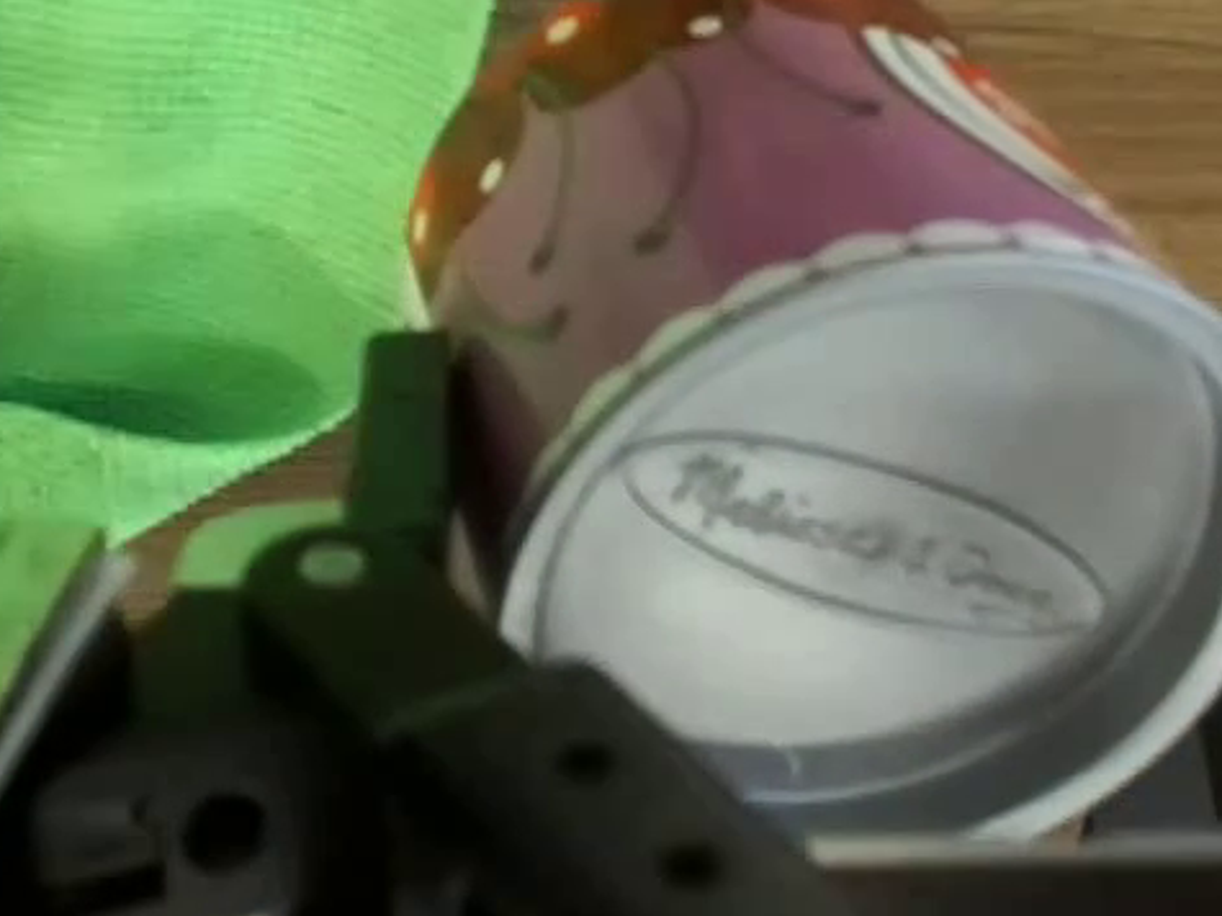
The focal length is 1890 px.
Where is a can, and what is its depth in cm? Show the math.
Location: (875, 446)
Edge pixels: (478, 85), (1153, 760)
Size in pixels = √((1153 − 478)² + (760 − 85)²) = 955 px
Physical size ≈ 8.4 cm
Distance = focal length × physical size ÷ size in pixels = 1890 × 8.4 ÷ 955 = 16.6 cm
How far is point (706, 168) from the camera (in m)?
0.15
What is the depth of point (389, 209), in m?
0.25
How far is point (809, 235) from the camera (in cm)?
14.1
